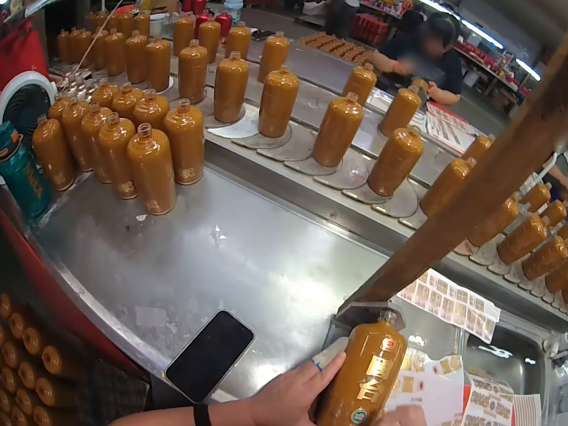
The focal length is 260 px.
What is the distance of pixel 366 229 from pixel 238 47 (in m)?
0.71

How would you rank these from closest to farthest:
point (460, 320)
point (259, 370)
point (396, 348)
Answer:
1. point (396, 348)
2. point (259, 370)
3. point (460, 320)

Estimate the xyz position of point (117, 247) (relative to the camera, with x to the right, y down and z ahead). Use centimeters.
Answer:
(-33.2, 6.4, 44.1)

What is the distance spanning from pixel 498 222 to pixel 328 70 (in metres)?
0.94

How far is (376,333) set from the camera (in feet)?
1.02

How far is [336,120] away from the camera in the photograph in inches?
21.63

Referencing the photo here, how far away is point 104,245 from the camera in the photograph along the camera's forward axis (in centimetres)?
43.6

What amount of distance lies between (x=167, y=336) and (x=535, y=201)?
1128 mm

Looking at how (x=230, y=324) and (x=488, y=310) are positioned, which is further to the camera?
(x=488, y=310)

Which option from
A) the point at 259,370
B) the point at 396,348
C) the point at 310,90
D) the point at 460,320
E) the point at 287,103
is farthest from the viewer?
the point at 310,90

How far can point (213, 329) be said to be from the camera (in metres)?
0.38

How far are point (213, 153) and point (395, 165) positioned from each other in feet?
1.51

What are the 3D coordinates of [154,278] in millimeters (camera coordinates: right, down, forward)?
(-240, 117, 430)

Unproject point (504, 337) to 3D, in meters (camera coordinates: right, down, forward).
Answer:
(0.585, 0.350, 0.471)

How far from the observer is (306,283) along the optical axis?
47.2 centimetres

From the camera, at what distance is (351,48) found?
195.0 centimetres

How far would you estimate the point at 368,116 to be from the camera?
81.0 centimetres

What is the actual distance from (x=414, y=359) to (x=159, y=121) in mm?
671

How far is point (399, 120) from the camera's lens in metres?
0.70

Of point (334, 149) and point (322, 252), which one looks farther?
point (334, 149)

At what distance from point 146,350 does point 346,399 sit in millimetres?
307

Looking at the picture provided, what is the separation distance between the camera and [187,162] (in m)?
0.51
